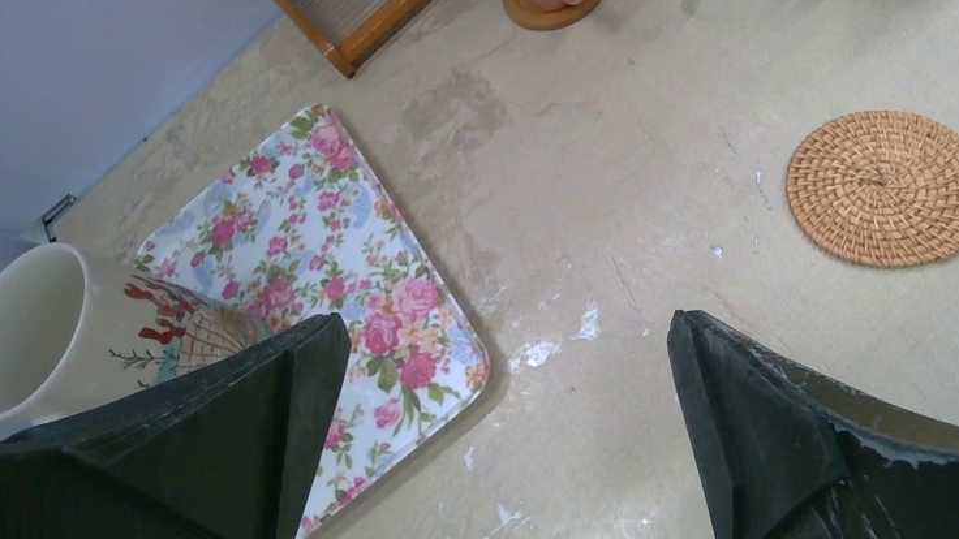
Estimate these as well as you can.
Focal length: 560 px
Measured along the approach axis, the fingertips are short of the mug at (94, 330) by 7.1 cm.
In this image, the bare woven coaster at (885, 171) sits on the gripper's right.
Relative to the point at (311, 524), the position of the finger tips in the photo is higher.
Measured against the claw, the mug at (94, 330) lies left.
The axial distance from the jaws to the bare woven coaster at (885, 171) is 15.5 cm.
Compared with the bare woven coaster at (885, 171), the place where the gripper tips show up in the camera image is lower.
